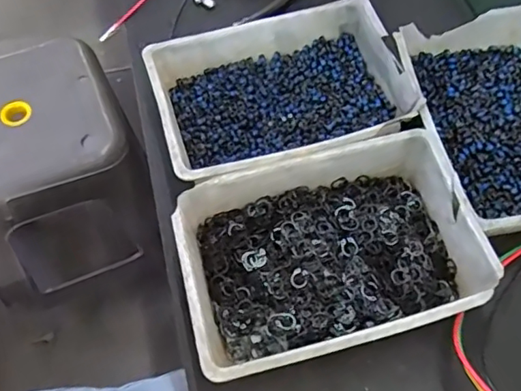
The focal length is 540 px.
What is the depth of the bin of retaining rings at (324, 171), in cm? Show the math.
Endpoints: (185, 293), (474, 215)
True span ≈ 21.5 cm
Span in pixels = √((474 - 185)² + (293 - 215)²) = 299 px
Depth = focal length × true span / span in pixels = 540 × 21.5 / 299 = 38.8 cm
